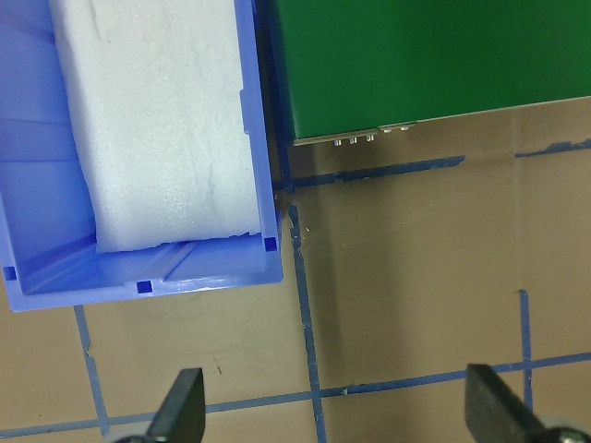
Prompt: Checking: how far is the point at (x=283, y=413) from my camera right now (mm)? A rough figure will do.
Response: 484 millimetres

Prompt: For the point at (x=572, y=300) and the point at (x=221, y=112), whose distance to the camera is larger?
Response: the point at (x=572, y=300)

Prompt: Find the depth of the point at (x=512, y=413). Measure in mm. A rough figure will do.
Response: 113 millimetres

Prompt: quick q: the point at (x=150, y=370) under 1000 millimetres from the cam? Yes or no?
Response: yes

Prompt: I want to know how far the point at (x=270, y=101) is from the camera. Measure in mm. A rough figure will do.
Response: 419 millimetres

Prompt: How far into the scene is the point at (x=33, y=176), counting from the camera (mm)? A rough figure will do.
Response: 339 millimetres

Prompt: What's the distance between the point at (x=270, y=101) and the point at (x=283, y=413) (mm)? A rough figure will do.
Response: 341 millimetres

